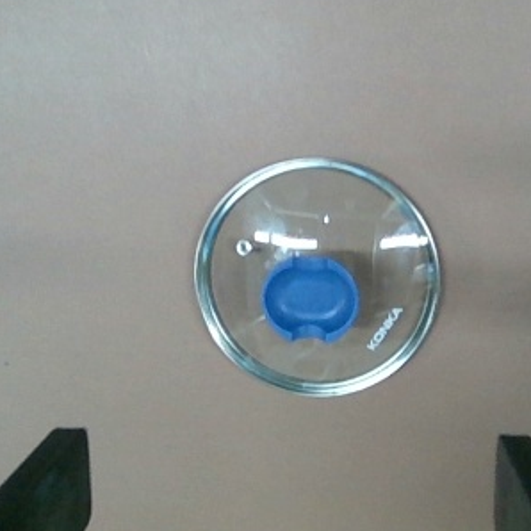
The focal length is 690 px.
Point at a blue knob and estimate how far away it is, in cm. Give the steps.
Position in the image: (309, 294)
Edges: (262, 299), (359, 299)
Span in the image = 359 − 262 = 97 px
Real span ≈ 6.2 cm
Distance from the camera = focal length × real span / span in the image = 690 × 6.2 / 97 = 44.1 cm
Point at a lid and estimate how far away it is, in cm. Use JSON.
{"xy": [325, 328], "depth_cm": 44.4}
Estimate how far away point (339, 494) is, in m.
0.52
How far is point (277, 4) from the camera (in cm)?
46.1
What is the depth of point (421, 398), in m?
0.50
